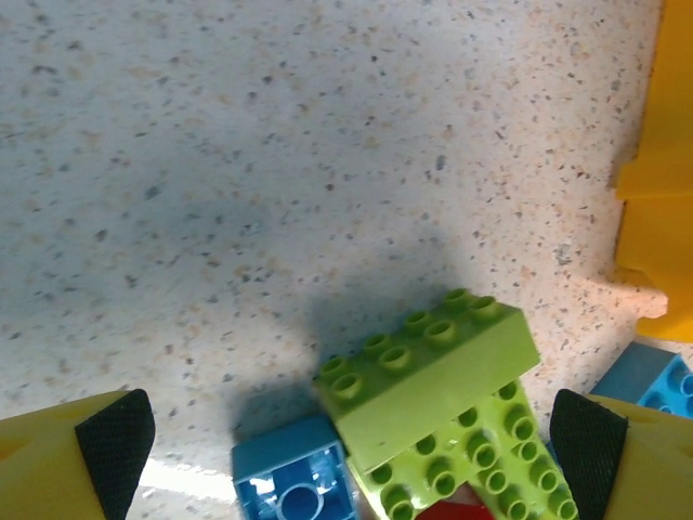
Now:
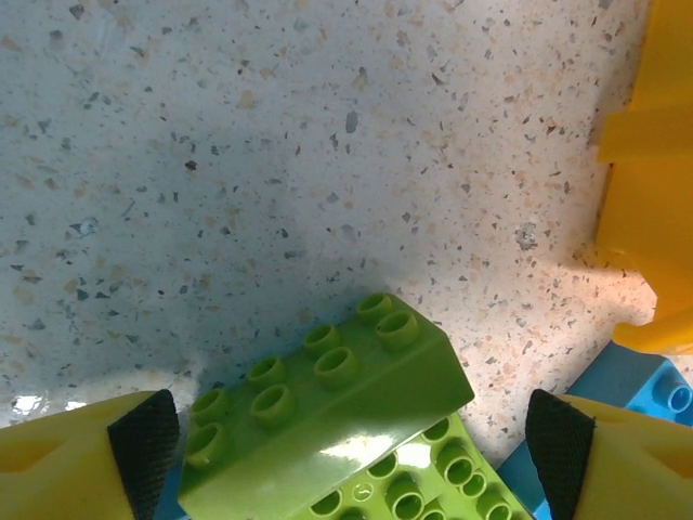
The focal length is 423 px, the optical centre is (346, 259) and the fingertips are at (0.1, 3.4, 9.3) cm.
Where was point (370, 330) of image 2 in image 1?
[456, 313]
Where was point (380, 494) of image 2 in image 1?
[462, 447]
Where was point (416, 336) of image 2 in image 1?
[498, 312]
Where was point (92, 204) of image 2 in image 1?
[261, 210]
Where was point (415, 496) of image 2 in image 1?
[490, 448]
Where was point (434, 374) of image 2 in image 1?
[511, 341]
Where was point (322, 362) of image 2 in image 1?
[430, 329]
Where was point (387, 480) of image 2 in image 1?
[467, 434]
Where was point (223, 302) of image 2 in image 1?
[343, 291]
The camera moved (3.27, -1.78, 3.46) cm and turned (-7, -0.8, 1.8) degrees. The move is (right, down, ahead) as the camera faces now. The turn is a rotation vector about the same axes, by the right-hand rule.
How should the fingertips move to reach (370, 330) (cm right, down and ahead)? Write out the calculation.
In image 1: (456, 313)
Lens distortion: small
Corrected for the turn = (456, 313) rotated by (7, 0.8, -1.8) degrees = (462, 258)
Parallax in x = 462 - 370 = 92 px
Pixels from centre = 462 - 346 = 116 px
Depth = (focal length * move right - pixels from centre * move ahead) / parallax = (423 * 3.27 - 116 * 3.46) / 92 = (1383.21 - 401.36) / 92 = 981.85 / 92 = 10.7 cm
Right of the camera = (x - centre x) * depth / focal length = (370 - 346) * 10.7 / 423 = 0.6 cm
Down from the camera = (y - centre y) * depth / focal length = (330 - 259) * 10.7 / 423 = 1.8 cm
From the fingertips = (right, down, depth) - fingertips = (0.6, 1.8, 10.7) - (0.1, 3.4, 9.3) = (0.5, -1.6, 1.4) cm
Between the fingers? no
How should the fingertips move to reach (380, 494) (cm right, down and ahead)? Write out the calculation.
In image 1: (462, 447)
Lens distortion: small
Corrected for the turn = (462, 447) rotated by (7, 0.8, -1.8) degrees = (468, 385)
Parallax in y = 385 - 494 = -109 px
Pixels from centre = 385 - 259 = 126 px
Depth = (focal length * move down - pixels from centre * move ahead) / parallax = (423 * (-1.78) - 126 * 3.46) / (-109) = (-752.94 - 435.96) / (-109) = -1188.9 / (-109) = 10.9 cm
Right of the camera = (x - centre x) * depth / focal length = (380 - 346) * 10.9 / 423 = 0.9 cm
Down from the camera = (y - centre y) * depth / focal length = (494 - 259) * 10.9 / 423 = 6.1 cm
From the fingertips = (right, down, depth) - fingertips = (0.9, 6.1, 10.9) - (0.1, 3.4, 9.3) = (0.8, 2.7, 1.6) cm
Between the fingers? no
